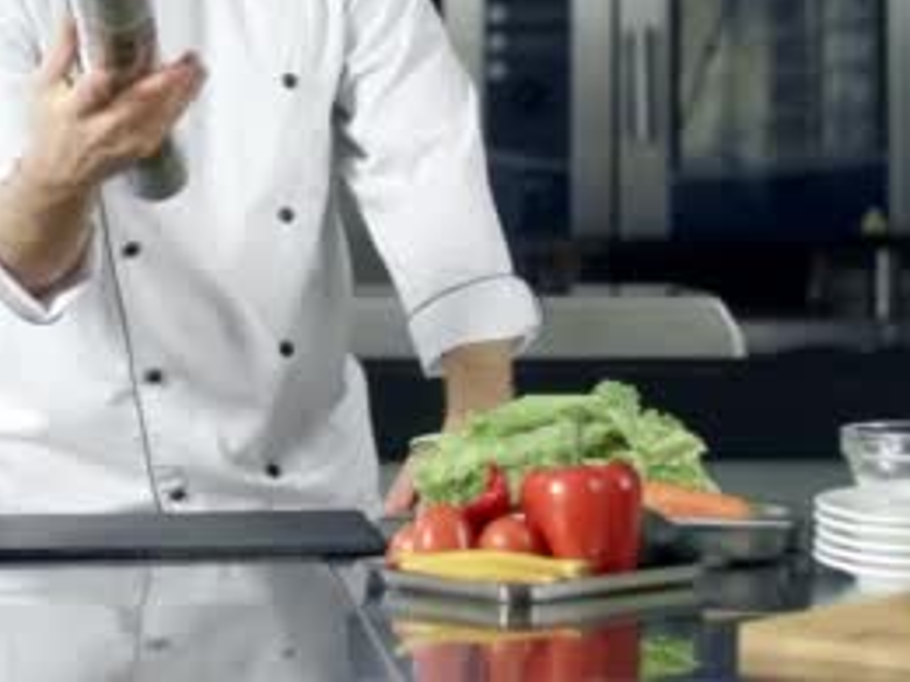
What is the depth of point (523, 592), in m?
2.316
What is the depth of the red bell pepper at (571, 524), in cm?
235.2
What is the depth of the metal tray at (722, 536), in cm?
255.5
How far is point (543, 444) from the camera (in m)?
2.521
